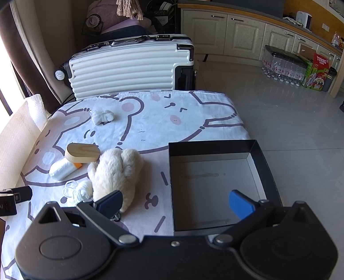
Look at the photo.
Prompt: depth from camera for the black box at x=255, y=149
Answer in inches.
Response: Somewhere near 13.1 inches.

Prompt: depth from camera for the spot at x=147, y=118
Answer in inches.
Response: Somewhere near 19.6 inches.

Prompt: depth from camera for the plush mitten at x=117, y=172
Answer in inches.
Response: Somewhere near 11.2 inches.

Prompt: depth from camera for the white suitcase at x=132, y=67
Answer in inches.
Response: Somewhere near 20.8 inches.

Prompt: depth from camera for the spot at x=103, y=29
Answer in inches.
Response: Somewhere near 24.2 inches.

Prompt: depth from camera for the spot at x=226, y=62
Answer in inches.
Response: Somewhere near 51.1 inches.

